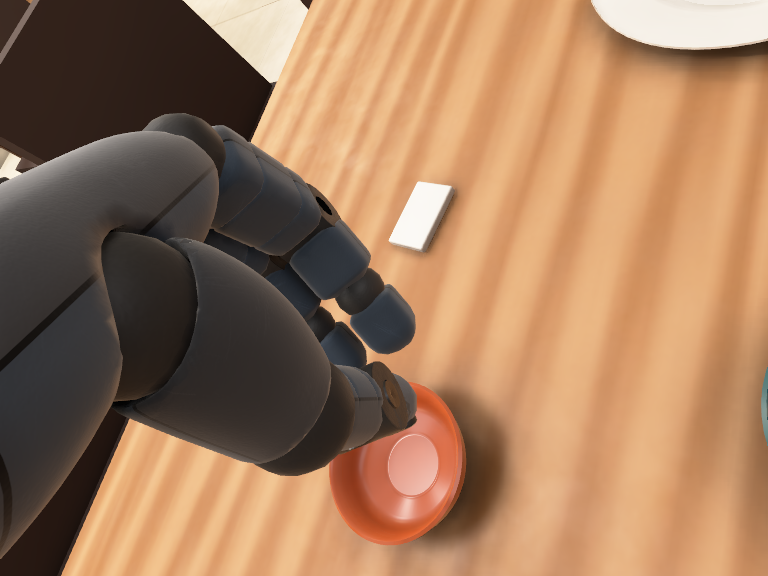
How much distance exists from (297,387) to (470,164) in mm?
393

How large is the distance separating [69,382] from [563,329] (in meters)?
0.328

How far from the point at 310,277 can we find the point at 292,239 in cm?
1.3

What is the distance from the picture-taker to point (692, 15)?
0.368 metres

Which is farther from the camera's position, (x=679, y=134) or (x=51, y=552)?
(x=51, y=552)

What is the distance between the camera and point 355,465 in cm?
37.4

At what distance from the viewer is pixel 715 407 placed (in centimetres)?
28.4

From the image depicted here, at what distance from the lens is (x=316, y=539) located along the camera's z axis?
1.275ft

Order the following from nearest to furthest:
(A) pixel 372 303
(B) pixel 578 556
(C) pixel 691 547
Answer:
(A) pixel 372 303 < (C) pixel 691 547 < (B) pixel 578 556

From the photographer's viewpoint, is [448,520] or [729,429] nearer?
[729,429]

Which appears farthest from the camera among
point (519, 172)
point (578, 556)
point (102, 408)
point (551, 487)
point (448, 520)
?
point (519, 172)

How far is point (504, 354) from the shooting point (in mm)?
364

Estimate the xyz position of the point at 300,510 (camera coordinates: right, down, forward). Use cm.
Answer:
(-6.3, 16.8, 40.6)

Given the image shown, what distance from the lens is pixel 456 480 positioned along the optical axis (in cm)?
31.1

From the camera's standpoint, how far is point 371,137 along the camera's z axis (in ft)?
1.766

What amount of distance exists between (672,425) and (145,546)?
1.474 ft

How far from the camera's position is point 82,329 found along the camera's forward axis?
5.8 centimetres

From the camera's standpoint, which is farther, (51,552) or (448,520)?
(51,552)

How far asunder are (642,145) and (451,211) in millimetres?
146

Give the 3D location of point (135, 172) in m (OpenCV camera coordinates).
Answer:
(-0.037, -0.017, 0.081)

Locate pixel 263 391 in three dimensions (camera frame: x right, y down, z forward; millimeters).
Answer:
(-18, 15, 80)

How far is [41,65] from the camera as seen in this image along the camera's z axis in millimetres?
882

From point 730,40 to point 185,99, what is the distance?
99.0cm
